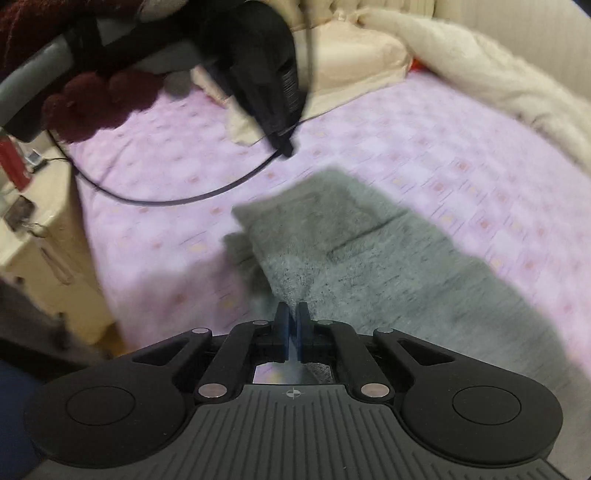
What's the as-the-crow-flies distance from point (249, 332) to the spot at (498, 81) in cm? 85.1
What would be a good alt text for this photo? A black gripper reaches toward a grey piece of fabric on a bed with a light purple patterned cover.
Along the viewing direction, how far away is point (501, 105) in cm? 51.8
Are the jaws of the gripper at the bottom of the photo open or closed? The gripper's jaws are closed or very nearly closed.
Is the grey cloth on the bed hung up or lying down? The grey cloth is lying down on the bed.
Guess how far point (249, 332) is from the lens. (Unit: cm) 9.4
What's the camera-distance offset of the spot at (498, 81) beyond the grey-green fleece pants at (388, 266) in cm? 25.7
